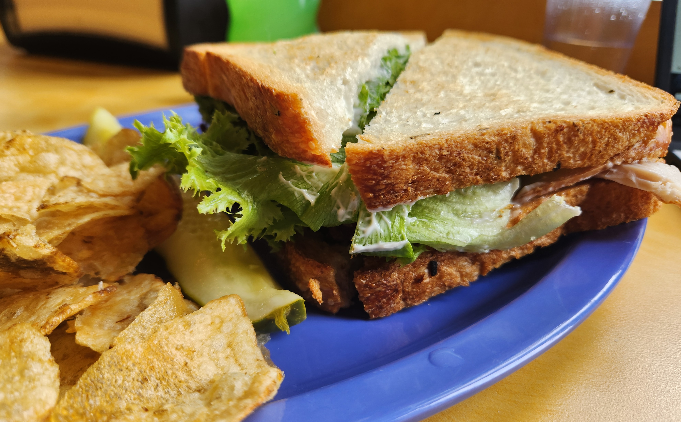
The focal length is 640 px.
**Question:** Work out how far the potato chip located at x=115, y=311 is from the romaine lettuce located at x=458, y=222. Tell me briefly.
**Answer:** About 10.3 cm, straight-line.

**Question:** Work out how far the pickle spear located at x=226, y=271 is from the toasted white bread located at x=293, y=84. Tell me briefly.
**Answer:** About 6.4 cm, straight-line.

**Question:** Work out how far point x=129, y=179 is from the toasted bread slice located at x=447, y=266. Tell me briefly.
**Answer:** About 10.8 cm, straight-line.

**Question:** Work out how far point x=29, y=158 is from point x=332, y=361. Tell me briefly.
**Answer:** About 11.7 cm, straight-line.

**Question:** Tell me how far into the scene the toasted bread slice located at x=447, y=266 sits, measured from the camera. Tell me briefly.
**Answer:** It's roughly 19.7 cm from the lens.

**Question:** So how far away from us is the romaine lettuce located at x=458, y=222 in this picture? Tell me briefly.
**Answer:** I'd estimate 19.5 cm.

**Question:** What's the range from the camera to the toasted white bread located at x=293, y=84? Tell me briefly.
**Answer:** Estimated at 20.5 cm.

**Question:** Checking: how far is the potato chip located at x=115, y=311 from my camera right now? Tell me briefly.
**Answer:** It's 17.3 cm away.

